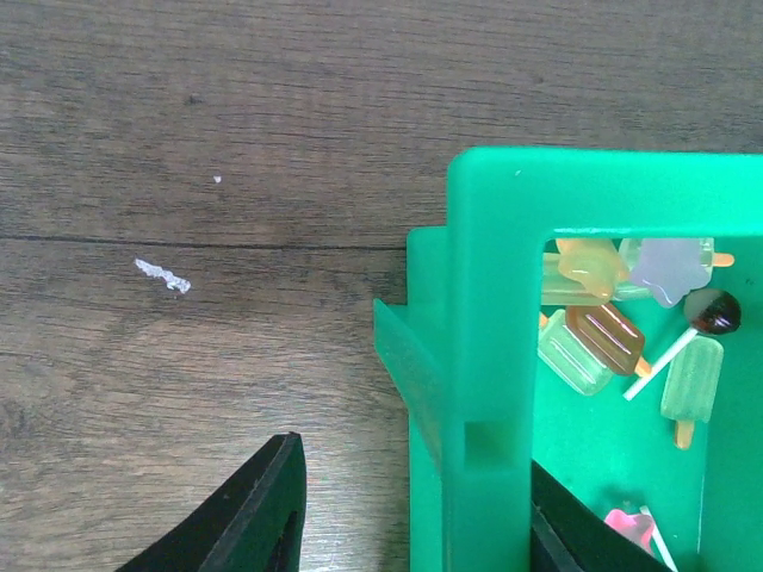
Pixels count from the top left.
> Need depth of the green box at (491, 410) from the camera. Give it in millimetres.
53 millimetres
> Which way should the end effector shift to line up with the green box, left or right?
right
> wrist cam: the green box above or below the jaws' center line, how far
Give it in millimetres.
up by 37 millimetres
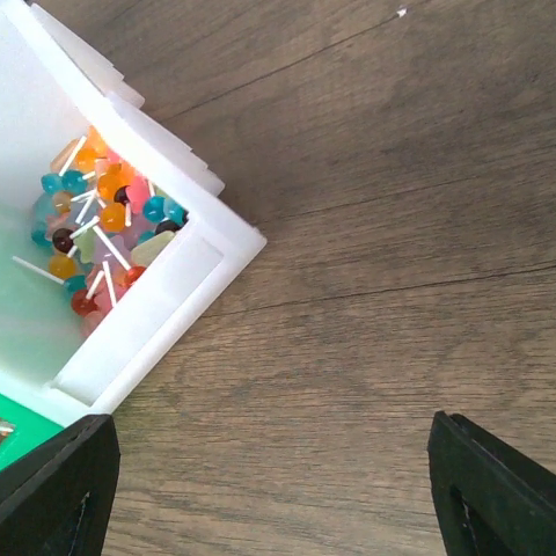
> Need depth of the white bin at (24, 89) from the camera. Give it in millimetres.
246 millimetres
> Which way should the end effector shift to line up with the white bin, left or right?
left
> wrist cam: the white bin above or below the jaws' center line, how far
Give it in millimetres.
up by 61 millimetres
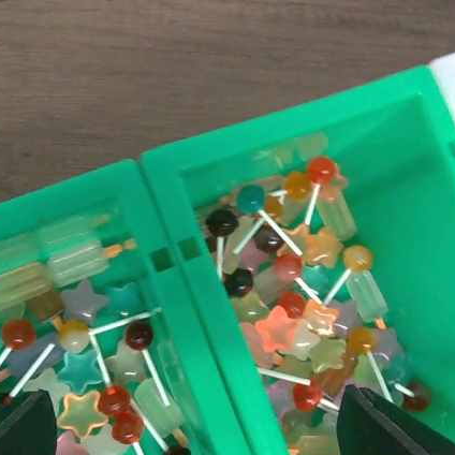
> Need depth of the green plastic bin at (444, 274) from the camera. Give it in millimetres.
180 millimetres
> Which way should the end effector shift to line up with the green plastic bin at (444, 274), left or right?
right
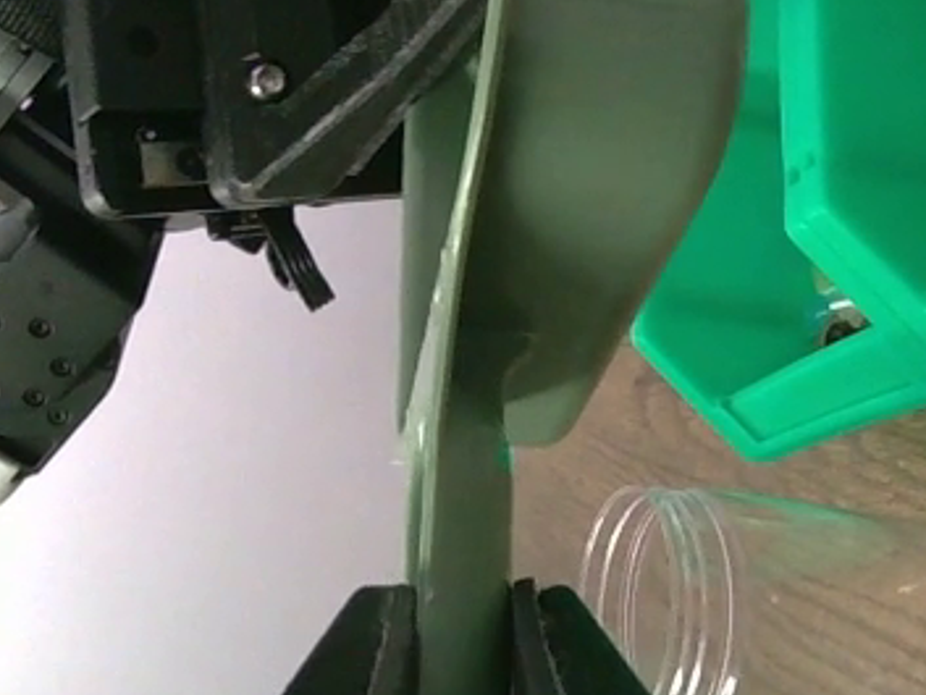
> Need depth of the green plastic bin at (861, 179) from the camera. Give it in millimetres.
282 millimetres
> Which way should the end effector shift to line up with the green plastic bin at (861, 179), left or right?
right
